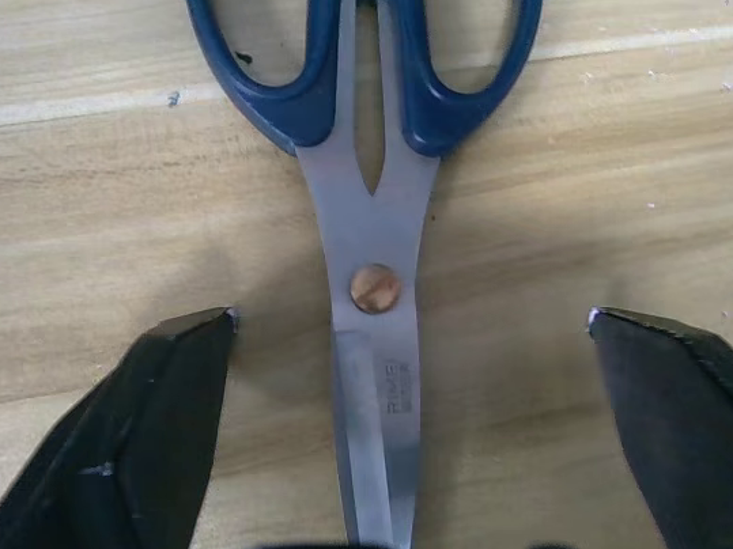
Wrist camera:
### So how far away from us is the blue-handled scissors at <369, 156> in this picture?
11.5 cm.

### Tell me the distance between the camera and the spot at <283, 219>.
11.4 cm.

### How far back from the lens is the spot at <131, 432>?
6.4 cm.

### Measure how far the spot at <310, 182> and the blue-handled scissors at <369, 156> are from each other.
1.5 cm.

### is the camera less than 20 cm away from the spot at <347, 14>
Yes.

